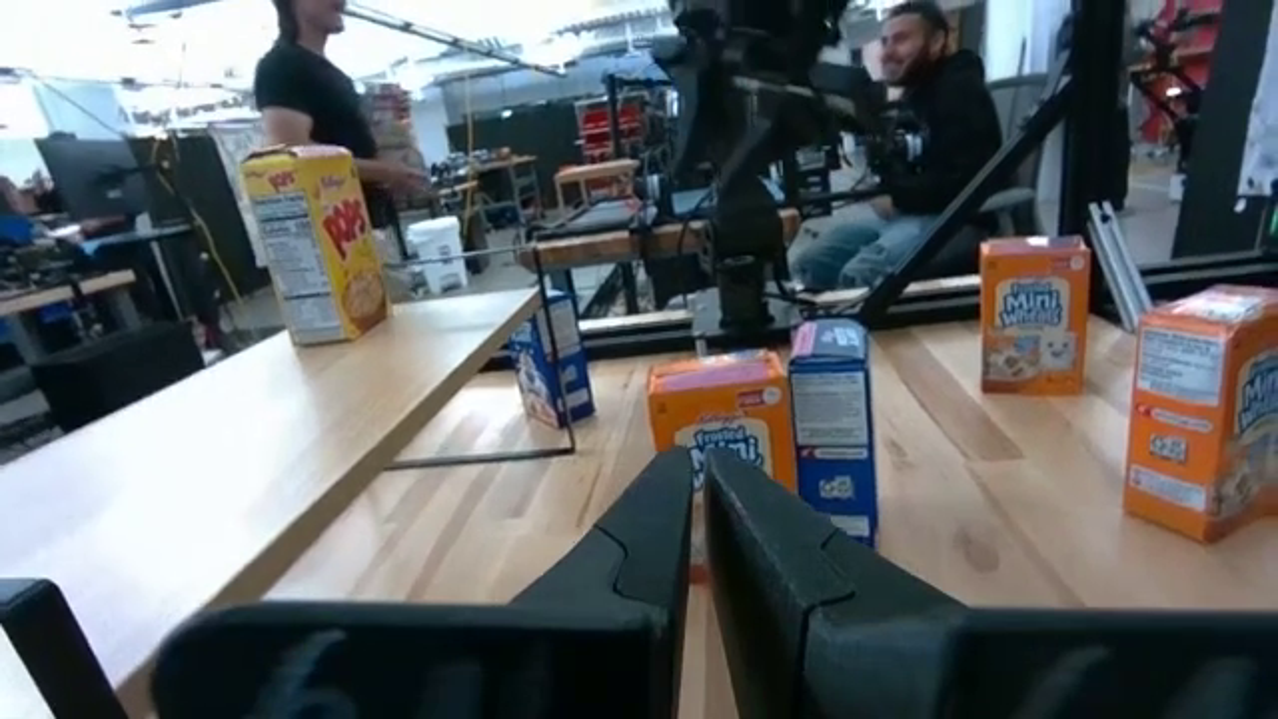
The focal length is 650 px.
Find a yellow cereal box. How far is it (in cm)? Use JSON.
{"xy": [300, 178], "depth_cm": 39.8}
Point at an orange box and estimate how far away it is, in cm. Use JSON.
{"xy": [1201, 488], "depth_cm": 33.7}
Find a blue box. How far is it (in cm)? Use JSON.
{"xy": [835, 488], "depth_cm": 36.0}
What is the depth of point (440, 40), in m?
4.123
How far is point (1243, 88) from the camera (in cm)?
277.7
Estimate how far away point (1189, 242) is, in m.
3.072
